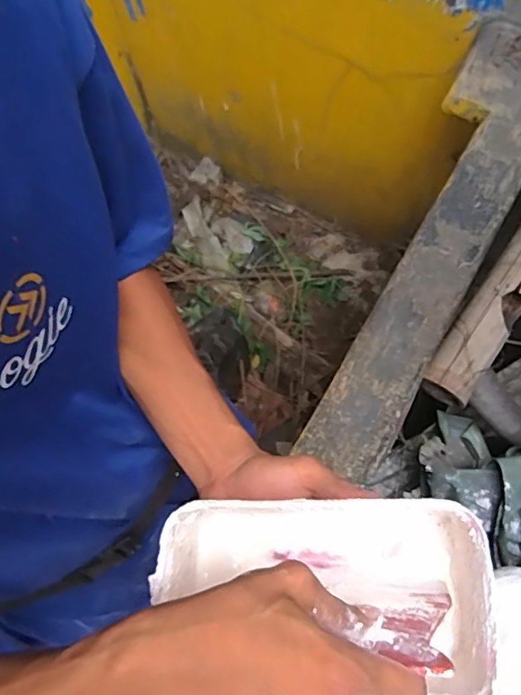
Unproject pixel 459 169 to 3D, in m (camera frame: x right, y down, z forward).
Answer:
(0.274, -0.244, 0.735)

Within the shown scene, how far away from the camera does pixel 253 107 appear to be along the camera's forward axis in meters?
1.328

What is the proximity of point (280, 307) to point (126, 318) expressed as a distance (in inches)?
41.63

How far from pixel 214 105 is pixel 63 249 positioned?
1.239 meters

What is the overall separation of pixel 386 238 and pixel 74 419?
1.235 m

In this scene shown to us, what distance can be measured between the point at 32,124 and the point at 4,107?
0.015m

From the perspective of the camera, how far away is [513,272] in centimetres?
76.3

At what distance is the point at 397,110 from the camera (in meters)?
1.078

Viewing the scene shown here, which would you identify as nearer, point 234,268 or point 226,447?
point 226,447

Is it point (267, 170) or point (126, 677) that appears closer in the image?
point (126, 677)

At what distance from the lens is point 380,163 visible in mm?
1248

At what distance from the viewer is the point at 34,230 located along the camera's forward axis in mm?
271

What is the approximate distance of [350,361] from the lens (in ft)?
2.146

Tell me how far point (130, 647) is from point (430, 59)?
1004 millimetres

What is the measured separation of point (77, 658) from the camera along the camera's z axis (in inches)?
9.80

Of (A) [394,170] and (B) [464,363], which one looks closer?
(B) [464,363]

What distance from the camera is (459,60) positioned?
0.909 metres

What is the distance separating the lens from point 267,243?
1502 mm

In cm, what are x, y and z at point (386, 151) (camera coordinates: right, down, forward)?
(28.3, -44.0, 120.8)

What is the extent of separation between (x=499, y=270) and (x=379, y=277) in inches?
29.24

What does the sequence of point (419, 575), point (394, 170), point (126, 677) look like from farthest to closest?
point (394, 170) > point (419, 575) > point (126, 677)

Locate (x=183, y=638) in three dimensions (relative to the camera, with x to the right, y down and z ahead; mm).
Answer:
(-34, 131, 243)

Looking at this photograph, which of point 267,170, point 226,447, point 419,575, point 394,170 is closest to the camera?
point 419,575
